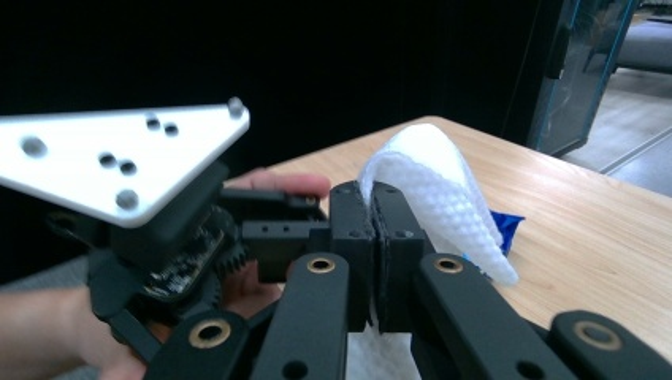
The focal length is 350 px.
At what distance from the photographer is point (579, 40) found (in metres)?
1.384

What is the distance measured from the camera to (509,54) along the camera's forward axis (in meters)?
1.239

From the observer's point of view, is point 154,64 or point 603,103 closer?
point 154,64

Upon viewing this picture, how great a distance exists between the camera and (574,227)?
376mm

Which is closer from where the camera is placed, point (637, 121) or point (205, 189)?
point (205, 189)

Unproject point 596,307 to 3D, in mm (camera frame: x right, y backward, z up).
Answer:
(220, -288, -100)

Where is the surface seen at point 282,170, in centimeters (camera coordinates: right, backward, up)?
(-7.9, -52.5, 3.0)

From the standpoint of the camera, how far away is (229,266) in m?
0.157

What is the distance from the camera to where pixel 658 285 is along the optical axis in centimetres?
30.4

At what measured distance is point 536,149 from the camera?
154.5cm

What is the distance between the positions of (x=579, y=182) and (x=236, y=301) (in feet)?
1.508

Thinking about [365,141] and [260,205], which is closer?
[260,205]

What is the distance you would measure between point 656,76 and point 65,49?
3.992 meters

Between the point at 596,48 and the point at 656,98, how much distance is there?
153.6 cm

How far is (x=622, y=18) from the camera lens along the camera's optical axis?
147.2 centimetres

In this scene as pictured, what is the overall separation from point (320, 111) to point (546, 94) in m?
0.895

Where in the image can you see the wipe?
(435, 190)

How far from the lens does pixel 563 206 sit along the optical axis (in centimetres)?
40.8
